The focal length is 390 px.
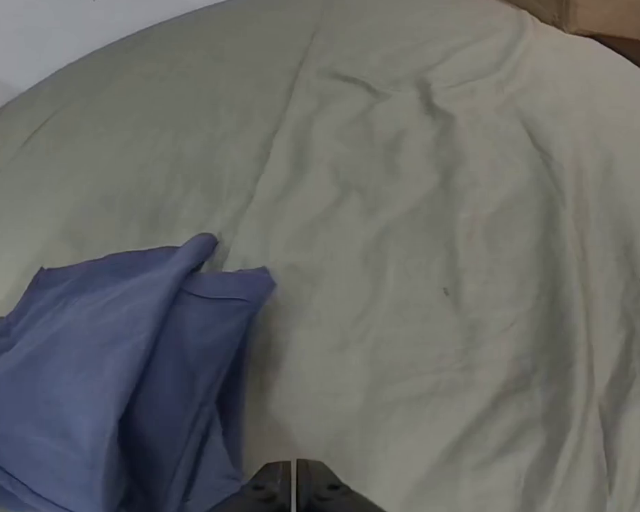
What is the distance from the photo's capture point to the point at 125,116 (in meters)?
0.460

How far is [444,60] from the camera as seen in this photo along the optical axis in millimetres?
397

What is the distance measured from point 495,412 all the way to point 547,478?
1.58 inches

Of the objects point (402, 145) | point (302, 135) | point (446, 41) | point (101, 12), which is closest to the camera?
point (402, 145)

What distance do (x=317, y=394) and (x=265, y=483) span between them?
9.8cm

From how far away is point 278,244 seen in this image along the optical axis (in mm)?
250

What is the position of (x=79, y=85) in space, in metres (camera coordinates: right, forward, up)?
(-0.487, 0.665, 0.374)

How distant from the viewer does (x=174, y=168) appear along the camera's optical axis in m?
0.339

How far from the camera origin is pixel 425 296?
20.8 centimetres

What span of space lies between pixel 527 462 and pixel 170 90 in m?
0.550

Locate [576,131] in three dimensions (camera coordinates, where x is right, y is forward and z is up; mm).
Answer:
(225, 289, 116)

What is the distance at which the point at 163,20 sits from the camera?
883mm

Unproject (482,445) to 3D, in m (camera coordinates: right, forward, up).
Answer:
(0.075, 0.152, -0.083)

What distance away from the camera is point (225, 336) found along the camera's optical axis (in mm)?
179

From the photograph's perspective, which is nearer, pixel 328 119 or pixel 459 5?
pixel 328 119

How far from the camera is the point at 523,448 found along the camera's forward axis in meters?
0.147

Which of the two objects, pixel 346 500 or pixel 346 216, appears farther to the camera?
pixel 346 216

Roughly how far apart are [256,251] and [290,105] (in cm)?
19.3

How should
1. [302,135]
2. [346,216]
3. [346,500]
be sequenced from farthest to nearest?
[302,135] → [346,216] → [346,500]

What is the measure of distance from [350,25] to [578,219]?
0.451m

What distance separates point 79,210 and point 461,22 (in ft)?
1.816

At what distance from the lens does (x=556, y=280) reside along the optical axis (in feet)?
0.655

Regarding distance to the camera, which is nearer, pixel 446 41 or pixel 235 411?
pixel 235 411
